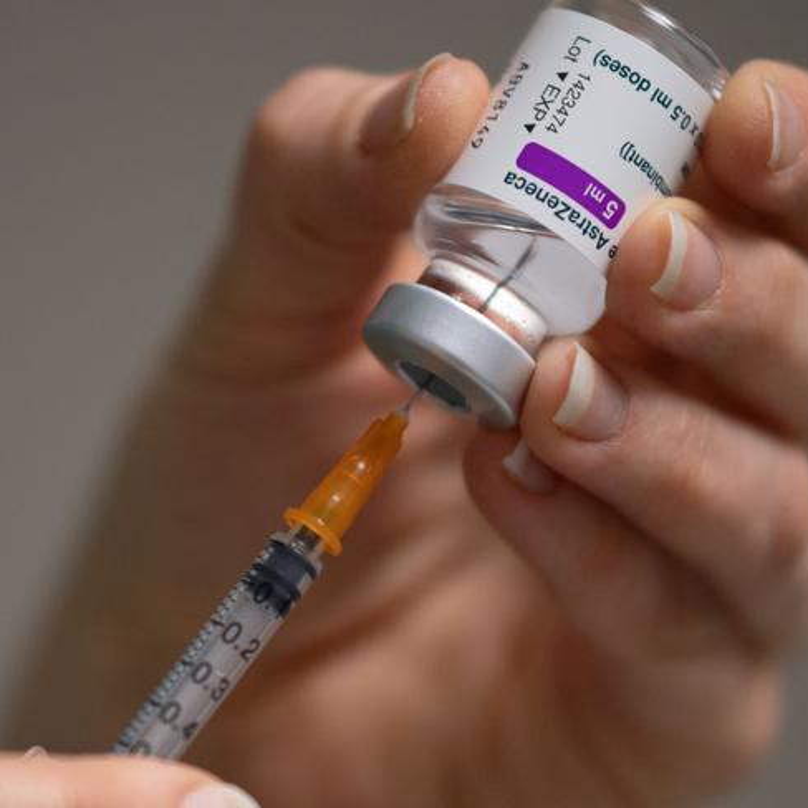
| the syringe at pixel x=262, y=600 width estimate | 0.7 cm |
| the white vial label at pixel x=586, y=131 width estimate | 2.3 cm |
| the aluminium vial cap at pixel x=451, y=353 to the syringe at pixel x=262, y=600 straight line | 3.9 cm |
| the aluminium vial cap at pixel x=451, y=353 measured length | 2.0 cm |
